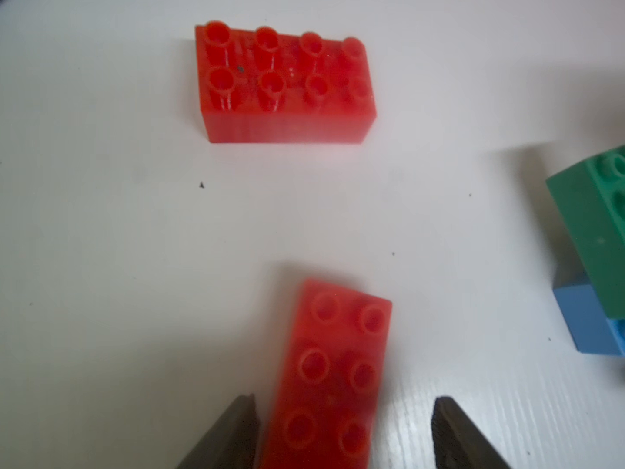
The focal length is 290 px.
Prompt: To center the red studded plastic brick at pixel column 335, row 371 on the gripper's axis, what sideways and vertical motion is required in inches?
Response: left 0.1 inches, then up 0.7 inches

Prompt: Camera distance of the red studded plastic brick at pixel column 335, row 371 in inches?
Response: around 3.5 inches

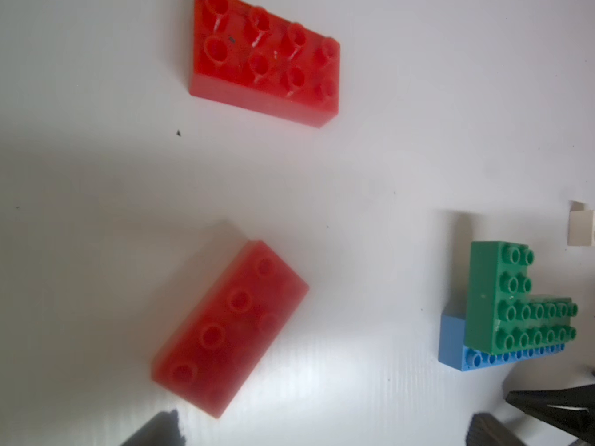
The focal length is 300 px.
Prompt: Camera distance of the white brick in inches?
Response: around 10.9 inches

